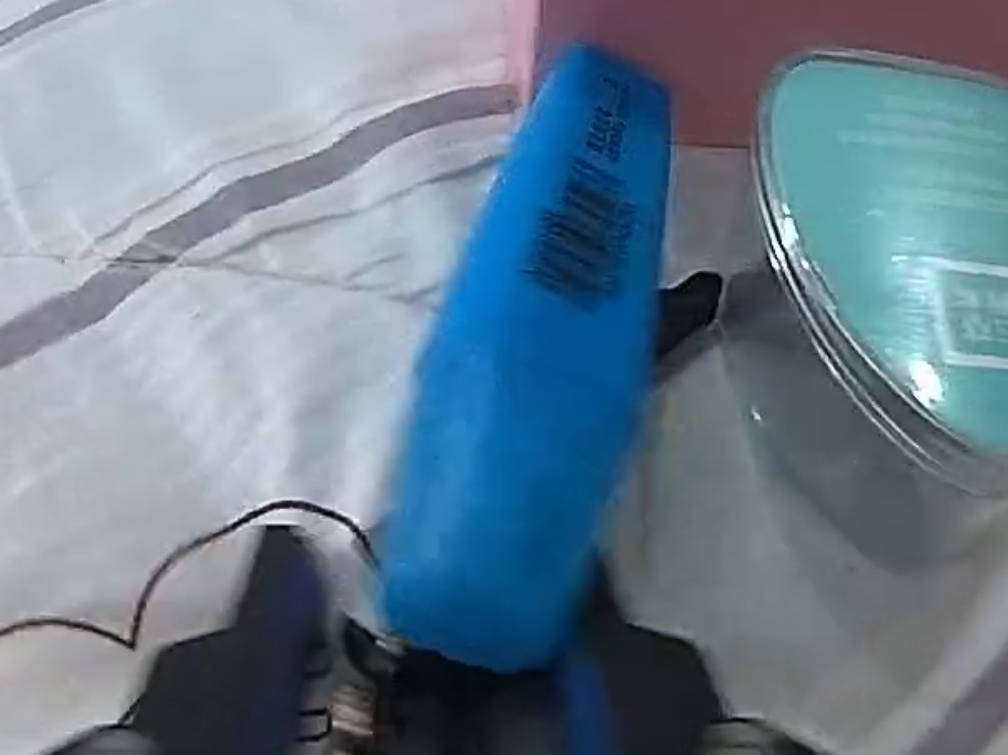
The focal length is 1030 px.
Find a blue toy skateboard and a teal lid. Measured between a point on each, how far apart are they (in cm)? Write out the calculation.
Blue toy skateboard: pixel (541, 368), depth ~ 10.8 cm
Teal lid: pixel (932, 285), depth ~ 11.1 cm
Offset across the image ~ 4.9 cm
Depth offset = 11.1 - 10.8 = 0.3 cm
Total distance = sqrt(offset across the image**2 + depth offset**2) = sqrt(4.9**2 + 0.3**2) = 4.9 cm
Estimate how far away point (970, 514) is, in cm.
12.5
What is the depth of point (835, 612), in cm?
11.6
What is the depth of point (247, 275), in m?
0.15
